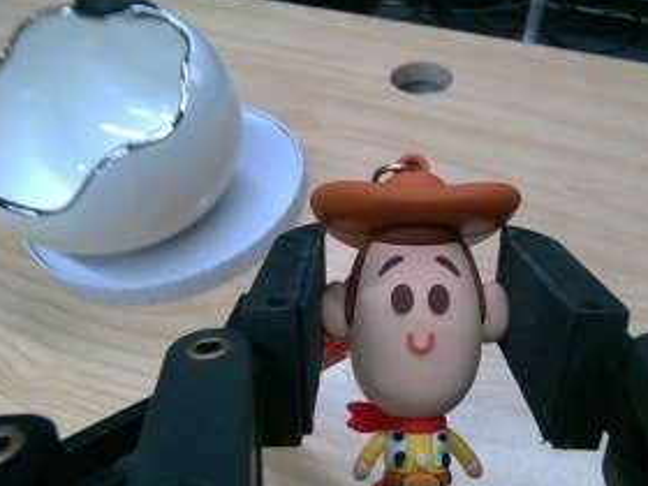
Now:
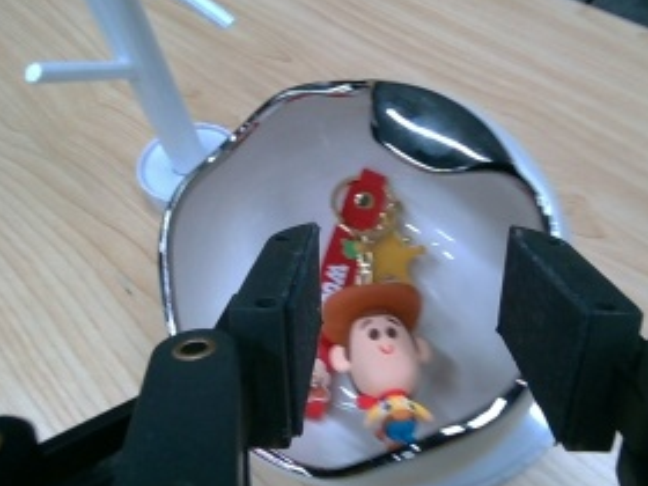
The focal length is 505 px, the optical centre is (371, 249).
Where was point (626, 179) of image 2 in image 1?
[338, 95]
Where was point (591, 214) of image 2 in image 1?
[313, 117]
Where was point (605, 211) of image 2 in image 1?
[323, 114]
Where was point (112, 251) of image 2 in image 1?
out of view
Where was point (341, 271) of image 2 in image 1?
hidden
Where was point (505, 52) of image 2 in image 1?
[254, 40]
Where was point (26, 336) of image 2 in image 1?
out of view
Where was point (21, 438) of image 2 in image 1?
on the gripper
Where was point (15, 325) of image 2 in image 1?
out of view
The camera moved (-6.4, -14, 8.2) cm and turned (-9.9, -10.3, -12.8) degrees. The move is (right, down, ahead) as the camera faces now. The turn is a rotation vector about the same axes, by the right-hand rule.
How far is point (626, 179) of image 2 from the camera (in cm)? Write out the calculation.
Same point in image 1: (338, 95)
Lens distortion: small
Corrected for the turn = (338, 95) rotated by (9.9, 10.3, 12.8) degrees = (478, -2)
Shift in y = -2 - 179 = -181 px
Pixels from centre = -2 - 249 = -251 px
Depth = (focal length * move down - pixels from centre * move ahead) / shift = (505 * (-14) - (-251) * 8.2) / (-181) = (-7070 - (-2058.2)) / (-181) = -5011.8 / (-181) = 27.7 cm
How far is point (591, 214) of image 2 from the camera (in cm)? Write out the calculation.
Same point in image 1: (313, 117)
Lens distortion: small
Corrected for the turn = (313, 117) rotated by (9.9, 10.3, 12.8) degrees = (446, 19)
Shift in y = 19 - 214 = -195 px
Pixels from centre = 19 - 249 = -230 px
Depth = (focal length * move down - pixels from centre * move ahead) / shift = (505 * (-14) - (-230) * 8.2) / (-195) = (-7070 - (-1886)) / (-195) = -5184 / (-195) = 26.6 cm
